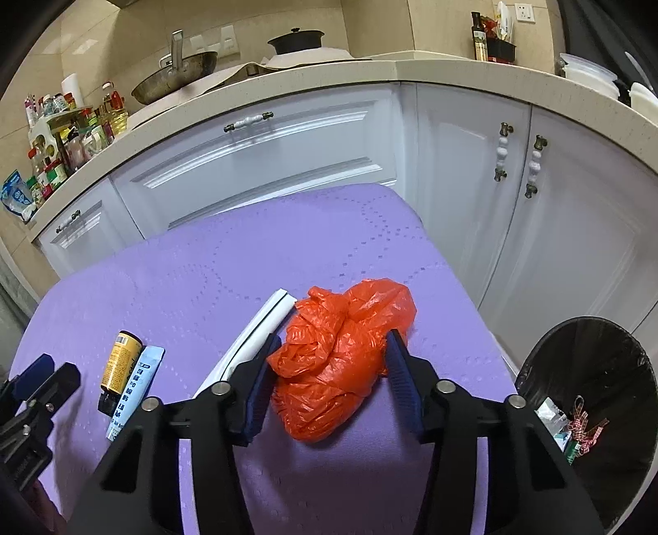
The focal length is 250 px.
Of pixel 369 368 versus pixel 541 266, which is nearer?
pixel 369 368

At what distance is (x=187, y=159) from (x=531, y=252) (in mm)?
786

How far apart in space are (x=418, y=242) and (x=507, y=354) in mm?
571

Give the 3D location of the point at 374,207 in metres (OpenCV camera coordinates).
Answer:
(0.042, -0.071, 0.248)

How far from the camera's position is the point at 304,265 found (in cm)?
19.7

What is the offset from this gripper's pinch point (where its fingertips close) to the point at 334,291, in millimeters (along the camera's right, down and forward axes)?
(0, -27, 45)

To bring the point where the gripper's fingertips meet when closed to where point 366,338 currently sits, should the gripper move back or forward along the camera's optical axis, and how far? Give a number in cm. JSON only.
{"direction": "back", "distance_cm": 2.0}

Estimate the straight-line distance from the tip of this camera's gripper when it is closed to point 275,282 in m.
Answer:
0.082

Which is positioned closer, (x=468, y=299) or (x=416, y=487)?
(x=416, y=487)

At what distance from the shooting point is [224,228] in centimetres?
26.4

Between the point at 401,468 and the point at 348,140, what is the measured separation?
27.17 inches

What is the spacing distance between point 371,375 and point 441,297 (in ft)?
0.270

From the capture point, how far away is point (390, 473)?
88 millimetres

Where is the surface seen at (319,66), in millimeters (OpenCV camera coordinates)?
(-31, -490, 435)

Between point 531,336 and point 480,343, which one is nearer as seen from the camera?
point 480,343

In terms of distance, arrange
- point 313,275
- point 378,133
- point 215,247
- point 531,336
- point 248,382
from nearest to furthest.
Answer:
point 248,382 → point 313,275 → point 215,247 → point 531,336 → point 378,133

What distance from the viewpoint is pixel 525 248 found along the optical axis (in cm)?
39.5

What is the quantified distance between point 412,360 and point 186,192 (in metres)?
0.653

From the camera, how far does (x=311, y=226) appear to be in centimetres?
23.3

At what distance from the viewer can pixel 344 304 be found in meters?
0.118

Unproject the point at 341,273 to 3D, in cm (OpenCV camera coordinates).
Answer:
(0.6, -0.2, 18.5)

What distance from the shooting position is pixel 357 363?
0.101m

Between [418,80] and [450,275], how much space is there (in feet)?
1.816

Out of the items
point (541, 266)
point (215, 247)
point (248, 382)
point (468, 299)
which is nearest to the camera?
point (248, 382)

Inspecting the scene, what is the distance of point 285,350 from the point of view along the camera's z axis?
0.098 metres

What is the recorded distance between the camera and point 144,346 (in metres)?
0.162

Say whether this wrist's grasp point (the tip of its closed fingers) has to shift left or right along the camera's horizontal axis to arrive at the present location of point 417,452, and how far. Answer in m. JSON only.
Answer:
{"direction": "right", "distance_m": 0.039}
